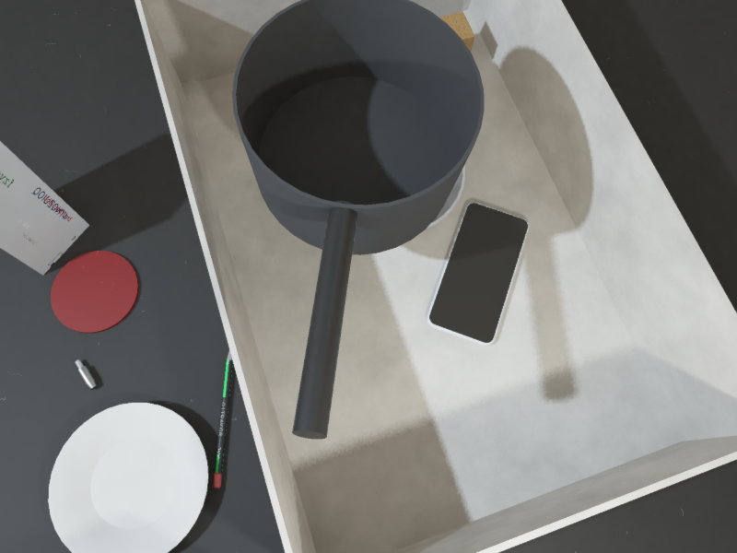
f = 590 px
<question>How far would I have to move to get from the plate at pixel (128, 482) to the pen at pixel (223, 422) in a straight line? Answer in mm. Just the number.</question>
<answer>108</answer>
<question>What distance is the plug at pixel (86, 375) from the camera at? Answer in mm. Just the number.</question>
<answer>615</answer>
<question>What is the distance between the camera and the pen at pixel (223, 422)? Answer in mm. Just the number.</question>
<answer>605</answer>
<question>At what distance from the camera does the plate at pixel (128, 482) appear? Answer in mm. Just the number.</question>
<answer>588</answer>
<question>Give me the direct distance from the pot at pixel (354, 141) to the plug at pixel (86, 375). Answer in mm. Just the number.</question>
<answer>369</answer>
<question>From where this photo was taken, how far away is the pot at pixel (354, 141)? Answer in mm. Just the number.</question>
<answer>578</answer>
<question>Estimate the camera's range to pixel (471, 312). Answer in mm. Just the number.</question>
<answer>644</answer>
